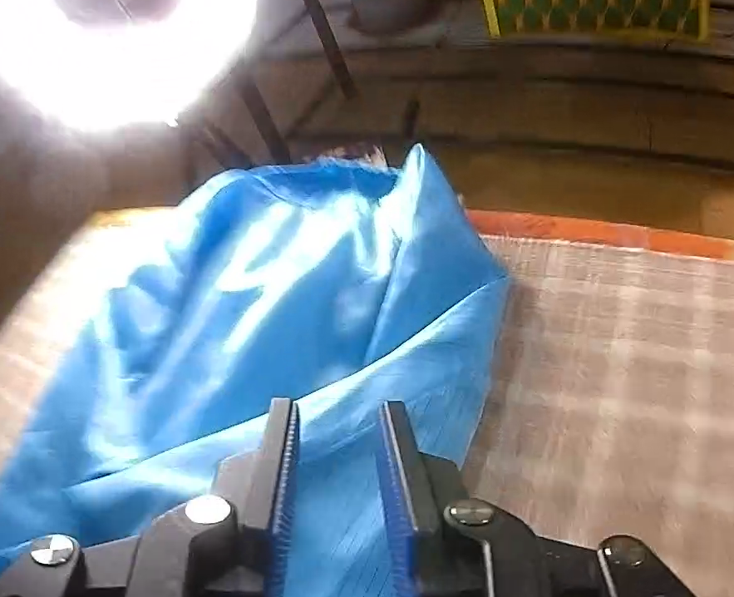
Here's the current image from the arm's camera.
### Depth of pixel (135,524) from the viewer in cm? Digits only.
22.9

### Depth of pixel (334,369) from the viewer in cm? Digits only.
29.1

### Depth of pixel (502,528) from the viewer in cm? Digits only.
7.3

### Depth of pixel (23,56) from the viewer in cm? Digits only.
39.5

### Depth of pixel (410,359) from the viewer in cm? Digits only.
24.2

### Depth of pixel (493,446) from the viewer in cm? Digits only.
23.6

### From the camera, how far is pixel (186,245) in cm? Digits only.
37.5

